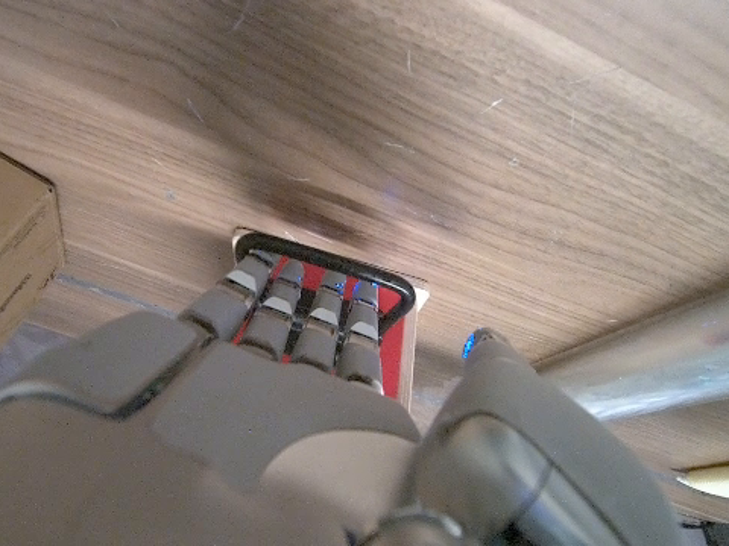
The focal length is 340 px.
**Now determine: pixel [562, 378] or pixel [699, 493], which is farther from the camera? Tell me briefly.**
Pixel [699, 493] is farther.

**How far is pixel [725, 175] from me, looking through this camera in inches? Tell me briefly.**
It's roughly 6.4 in from the lens.

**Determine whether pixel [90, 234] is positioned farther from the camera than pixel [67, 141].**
Yes

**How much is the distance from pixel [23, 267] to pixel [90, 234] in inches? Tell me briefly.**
Estimated: 2.1 in.

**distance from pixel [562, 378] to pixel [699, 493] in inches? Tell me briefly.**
About 18.8 in apart.

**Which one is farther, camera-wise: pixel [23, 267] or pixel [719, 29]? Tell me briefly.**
Pixel [23, 267] is further away.

